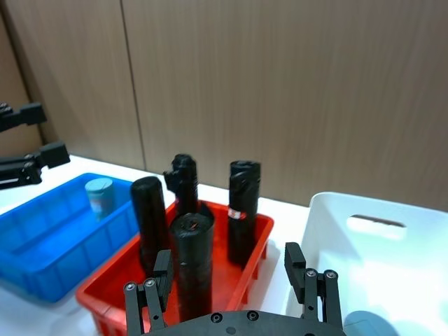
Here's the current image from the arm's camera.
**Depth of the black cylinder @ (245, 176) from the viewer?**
38.9 centimeters

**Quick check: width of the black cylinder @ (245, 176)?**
4.1 centimeters

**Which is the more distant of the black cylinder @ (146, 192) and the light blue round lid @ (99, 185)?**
The light blue round lid

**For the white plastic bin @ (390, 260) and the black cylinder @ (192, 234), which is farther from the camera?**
The white plastic bin

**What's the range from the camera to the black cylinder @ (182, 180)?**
43.1 centimeters

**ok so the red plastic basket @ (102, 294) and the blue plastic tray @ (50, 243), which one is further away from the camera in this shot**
The blue plastic tray

